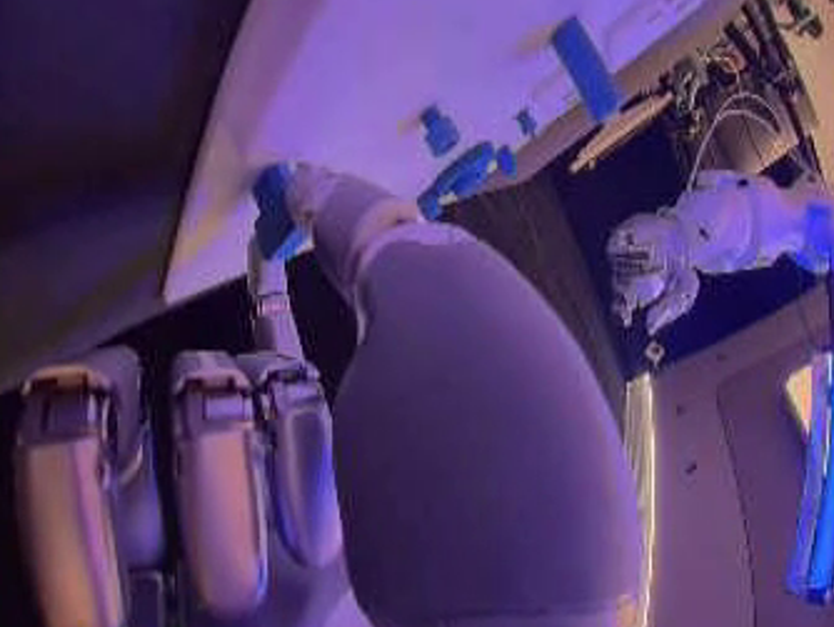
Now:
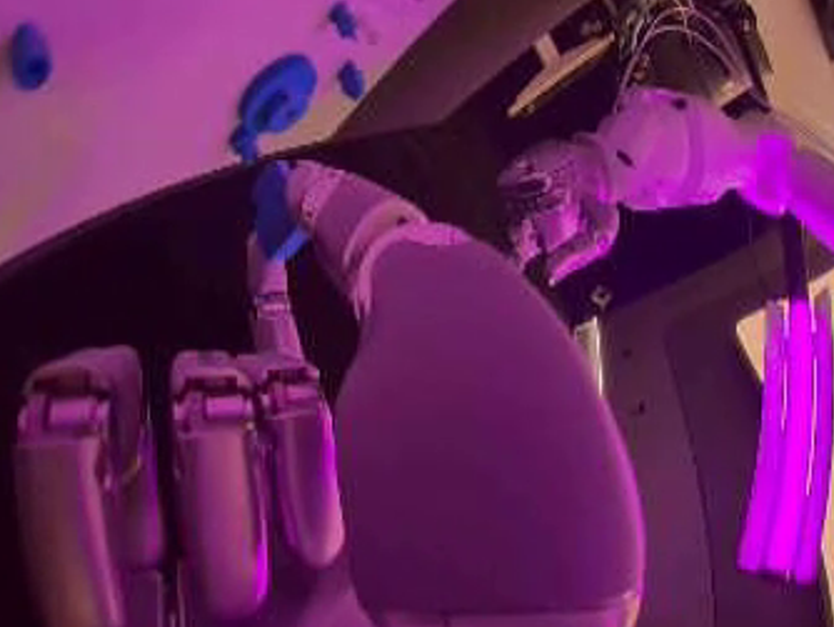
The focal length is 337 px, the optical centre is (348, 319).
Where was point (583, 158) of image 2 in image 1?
[668, 231]
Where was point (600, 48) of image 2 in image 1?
[658, 107]
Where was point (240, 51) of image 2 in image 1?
[466, 136]
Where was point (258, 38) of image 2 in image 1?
[479, 129]
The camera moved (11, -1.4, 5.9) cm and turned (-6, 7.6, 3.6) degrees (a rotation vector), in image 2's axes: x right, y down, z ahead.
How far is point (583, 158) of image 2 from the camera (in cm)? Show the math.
In image 1: (668, 231)
Lens distortion: too large to triangulate
Depth by eye ≈ 26.9 cm
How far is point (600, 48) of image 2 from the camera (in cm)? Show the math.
In image 1: (658, 107)
Lens distortion: too large to triangulate
Depth by eye ≈ 98.6 cm
